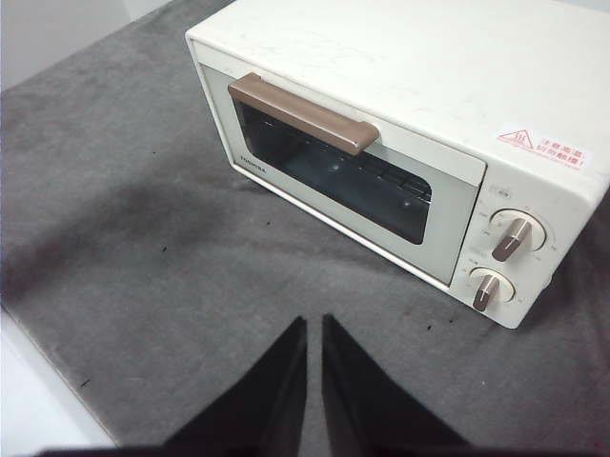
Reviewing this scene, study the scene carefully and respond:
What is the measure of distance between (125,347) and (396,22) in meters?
0.402

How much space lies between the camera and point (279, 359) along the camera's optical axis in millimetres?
94

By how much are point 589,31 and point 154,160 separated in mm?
516

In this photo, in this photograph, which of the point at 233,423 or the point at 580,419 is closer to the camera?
the point at 233,423

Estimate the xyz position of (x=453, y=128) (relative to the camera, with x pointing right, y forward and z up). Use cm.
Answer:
(9.4, 28.9, 6.7)

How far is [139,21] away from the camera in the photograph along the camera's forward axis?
2.815 ft

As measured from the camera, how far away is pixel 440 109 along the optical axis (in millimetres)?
302

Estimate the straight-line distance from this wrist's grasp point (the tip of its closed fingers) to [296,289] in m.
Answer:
0.337

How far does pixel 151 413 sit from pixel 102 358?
82 mm

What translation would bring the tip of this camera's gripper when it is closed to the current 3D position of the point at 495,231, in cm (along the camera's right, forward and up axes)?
(13.0, 18.6, 2.6)

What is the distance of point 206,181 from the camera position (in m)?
0.569

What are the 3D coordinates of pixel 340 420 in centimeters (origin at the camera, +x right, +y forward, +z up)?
(0.6, 9.1, -4.1)

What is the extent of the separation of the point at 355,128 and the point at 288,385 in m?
0.258

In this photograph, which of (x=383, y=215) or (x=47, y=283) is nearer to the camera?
(x=383, y=215)

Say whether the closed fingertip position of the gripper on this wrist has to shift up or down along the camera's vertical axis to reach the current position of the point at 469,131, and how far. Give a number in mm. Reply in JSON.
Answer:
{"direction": "up", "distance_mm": 93}

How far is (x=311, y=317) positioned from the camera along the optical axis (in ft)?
1.434

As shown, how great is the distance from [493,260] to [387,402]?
284mm

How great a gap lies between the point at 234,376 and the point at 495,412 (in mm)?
233

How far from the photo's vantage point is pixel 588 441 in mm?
348

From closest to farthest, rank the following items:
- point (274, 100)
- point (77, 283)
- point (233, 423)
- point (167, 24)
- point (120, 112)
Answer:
1. point (233, 423)
2. point (274, 100)
3. point (77, 283)
4. point (120, 112)
5. point (167, 24)

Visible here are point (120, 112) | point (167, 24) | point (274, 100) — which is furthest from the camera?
point (167, 24)

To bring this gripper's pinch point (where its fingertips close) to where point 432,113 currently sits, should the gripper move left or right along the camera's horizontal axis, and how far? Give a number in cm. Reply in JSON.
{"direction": "right", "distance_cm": 8.2}

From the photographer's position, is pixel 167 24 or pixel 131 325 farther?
pixel 167 24

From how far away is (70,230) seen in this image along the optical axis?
537 mm

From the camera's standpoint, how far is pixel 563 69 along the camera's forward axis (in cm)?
31.5

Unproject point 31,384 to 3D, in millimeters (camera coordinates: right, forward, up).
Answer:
(-274, 420, -154)

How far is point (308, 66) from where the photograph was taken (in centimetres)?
34.8
